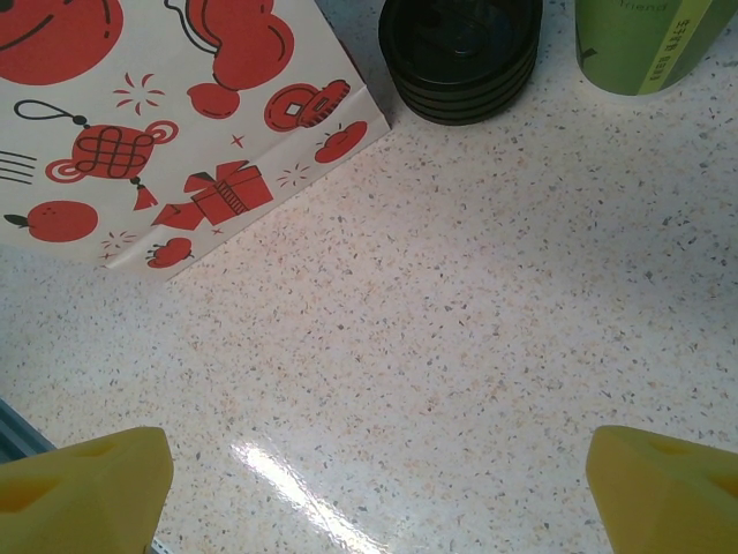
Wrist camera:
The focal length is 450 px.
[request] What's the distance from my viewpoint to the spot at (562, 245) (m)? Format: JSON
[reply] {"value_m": 0.261}
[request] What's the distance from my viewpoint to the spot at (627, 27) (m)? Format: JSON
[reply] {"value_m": 0.200}
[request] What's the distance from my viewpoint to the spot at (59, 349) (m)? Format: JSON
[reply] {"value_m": 0.376}
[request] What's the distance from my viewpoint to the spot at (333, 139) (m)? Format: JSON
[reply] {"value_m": 0.290}
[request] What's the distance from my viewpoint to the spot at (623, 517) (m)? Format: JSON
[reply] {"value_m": 0.081}
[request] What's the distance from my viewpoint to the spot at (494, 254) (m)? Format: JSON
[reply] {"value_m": 0.273}
